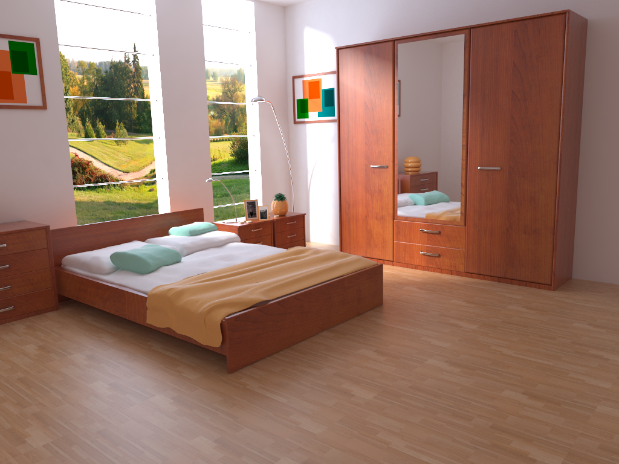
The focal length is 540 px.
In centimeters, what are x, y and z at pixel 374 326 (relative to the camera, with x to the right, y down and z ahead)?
(41, 59, 336)

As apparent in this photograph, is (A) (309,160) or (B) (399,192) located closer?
(B) (399,192)

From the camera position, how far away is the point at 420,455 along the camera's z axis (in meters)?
2.00

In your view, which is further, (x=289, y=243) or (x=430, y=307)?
(x=289, y=243)

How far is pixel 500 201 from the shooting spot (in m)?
4.16

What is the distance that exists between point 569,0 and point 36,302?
4492mm

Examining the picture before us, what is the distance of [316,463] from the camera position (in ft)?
6.46

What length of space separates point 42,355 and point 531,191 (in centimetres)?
346

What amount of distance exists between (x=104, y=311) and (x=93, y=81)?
3.71 m

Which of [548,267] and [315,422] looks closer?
[315,422]

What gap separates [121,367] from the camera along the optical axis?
2852 millimetres

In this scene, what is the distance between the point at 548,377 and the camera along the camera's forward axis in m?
2.60

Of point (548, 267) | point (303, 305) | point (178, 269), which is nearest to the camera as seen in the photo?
point (303, 305)

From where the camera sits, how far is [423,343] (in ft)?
10.1

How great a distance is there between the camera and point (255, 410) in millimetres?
2365

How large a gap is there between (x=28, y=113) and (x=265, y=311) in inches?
98.9

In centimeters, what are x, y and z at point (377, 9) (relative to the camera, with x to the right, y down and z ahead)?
(65, -213, 513)

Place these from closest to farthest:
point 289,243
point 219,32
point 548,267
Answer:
point 548,267 → point 289,243 → point 219,32

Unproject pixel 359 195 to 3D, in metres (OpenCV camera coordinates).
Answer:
(0.47, -0.34, 5.03)

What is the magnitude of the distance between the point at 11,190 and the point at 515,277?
386 cm

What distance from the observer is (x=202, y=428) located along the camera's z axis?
7.31ft

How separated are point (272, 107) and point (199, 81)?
79cm

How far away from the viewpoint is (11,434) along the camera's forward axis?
2222mm
